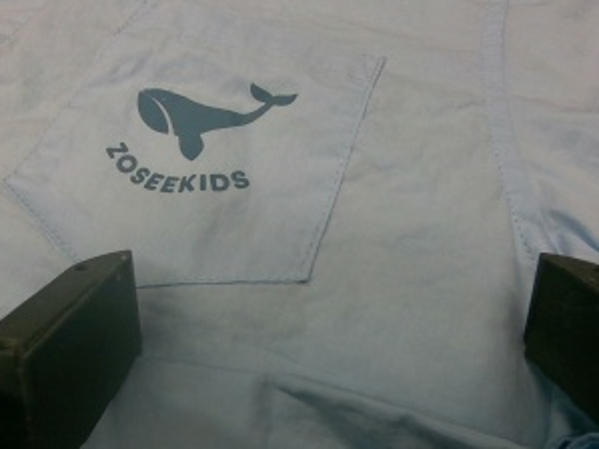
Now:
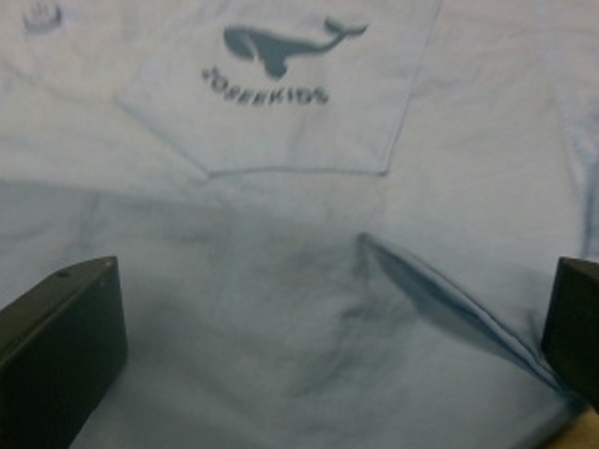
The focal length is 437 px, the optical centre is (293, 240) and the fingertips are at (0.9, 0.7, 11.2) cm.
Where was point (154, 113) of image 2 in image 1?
[47, 202]
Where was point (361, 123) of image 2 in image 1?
[284, 215]
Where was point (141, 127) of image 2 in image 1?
[30, 220]
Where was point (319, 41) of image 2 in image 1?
[243, 110]
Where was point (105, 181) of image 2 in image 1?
out of view
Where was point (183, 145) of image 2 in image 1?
[76, 245]
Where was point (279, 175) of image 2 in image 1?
[181, 289]
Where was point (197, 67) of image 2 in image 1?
[102, 142]
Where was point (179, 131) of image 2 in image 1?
[73, 226]
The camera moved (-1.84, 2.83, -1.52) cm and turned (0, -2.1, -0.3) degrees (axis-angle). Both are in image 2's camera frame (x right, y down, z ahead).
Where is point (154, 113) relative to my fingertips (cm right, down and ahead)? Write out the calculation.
Match in image 1: (47, 202)
Lens distortion: small
With the camera's turn undone = (47, 202) rotated by (0, 2.1, 0.3) degrees = (68, 202)
Disparity in y = 202 - 113 = 89 px
Pixels from centre = 202 - 240 = -38 px
Depth = (focal length × move down - pixels from centre × move ahead) / disparity = (437 × 2.83 - (-38) × (-1.52)) / 89 = (1236.71 - 57.76) / 89 = 1178.95 / 89 = 13.2 cm
Right of the camera = (x - centre x) × depth / focal length = (154 - 293) × 13.2 / 437 = -4.2 cm
Down from the camera = (y - centre y) × depth / focal length = (113 - 240) × 13.2 / 437 = -3.8 cm
From the fingertips = (right, down, depth) - fingertips = (-4.2, -3.8, 13.2) - (0.9, 0.7, 11.2) = (-5.1, -4.5, 2.0) cm
Between the fingers? no
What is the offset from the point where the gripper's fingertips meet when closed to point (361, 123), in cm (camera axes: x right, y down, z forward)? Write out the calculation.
Match in image 1: (284, 215)
Lens distortion: small
With the camera's turn undone = (284, 215) rotated by (0, 2.1, 0.3) degrees = (300, 215)
Disparity in y = 215 - 123 = 92 px
Pixels from centre = 215 - 240 = -25 px
Depth = (focal length × move down - pixels from centre × move ahead) / disparity = (437 × 2.83 - (-25) × (-1.52)) / 92 = (1236.71 - 38) / 92 = 1198.71 / 92 = 13.0 cm
Right of the camera = (x - centre x) × depth / focal length = (361 - 293) × 13.0 / 437 = 2.0 cm
Down from the camera = (y - centre y) × depth / focal length = (123 - 240) × 13.0 / 437 = -3.5 cm
From the fingertips = (right, down, depth) - fingertips = (2.0, -3.5, 13.0) - (0.9, 0.7, 11.2) = (1.1, -4.2, 1.8) cm
Between the fingers? no
